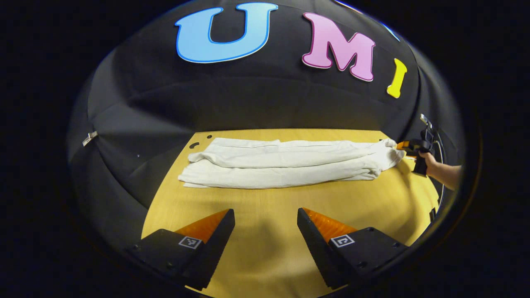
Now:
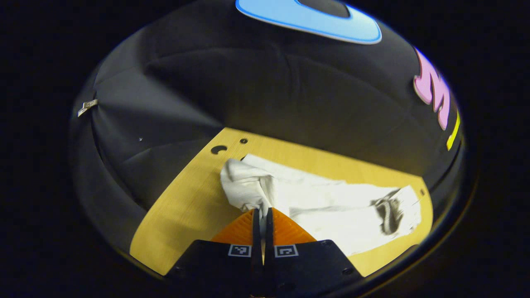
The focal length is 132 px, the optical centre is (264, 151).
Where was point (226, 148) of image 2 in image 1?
[198, 144]
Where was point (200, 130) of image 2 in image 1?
[180, 139]
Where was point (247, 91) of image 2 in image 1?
[201, 105]
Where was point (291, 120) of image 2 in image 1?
[232, 115]
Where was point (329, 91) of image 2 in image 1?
[245, 91]
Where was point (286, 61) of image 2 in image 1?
[215, 82]
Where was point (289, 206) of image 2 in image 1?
[240, 160]
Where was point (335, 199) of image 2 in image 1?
[272, 152]
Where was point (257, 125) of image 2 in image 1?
[214, 124]
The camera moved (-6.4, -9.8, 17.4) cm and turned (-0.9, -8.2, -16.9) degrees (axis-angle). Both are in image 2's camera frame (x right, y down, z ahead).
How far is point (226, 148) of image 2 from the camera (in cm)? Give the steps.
Match in image 1: (198, 144)
Lens distortion: too large to triangulate
Depth by eye: about 33.4 cm
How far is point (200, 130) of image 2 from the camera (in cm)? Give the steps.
Match in image 1: (180, 139)
Lens distortion: too large to triangulate
Depth by eye: about 38.9 cm
